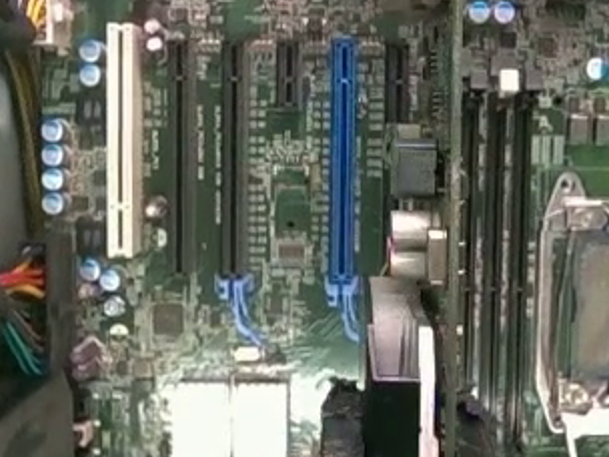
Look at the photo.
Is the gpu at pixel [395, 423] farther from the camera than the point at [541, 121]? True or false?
False.
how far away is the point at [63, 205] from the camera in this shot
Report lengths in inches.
12.0 in.
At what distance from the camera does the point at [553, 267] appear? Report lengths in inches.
12.0 in.
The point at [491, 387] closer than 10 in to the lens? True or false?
False.
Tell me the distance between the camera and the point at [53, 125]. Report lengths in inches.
11.8 in.
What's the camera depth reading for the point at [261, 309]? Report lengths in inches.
12.3 in.
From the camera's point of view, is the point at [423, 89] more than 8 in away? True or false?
True.
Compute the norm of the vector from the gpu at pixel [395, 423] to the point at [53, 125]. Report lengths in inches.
8.5 in.
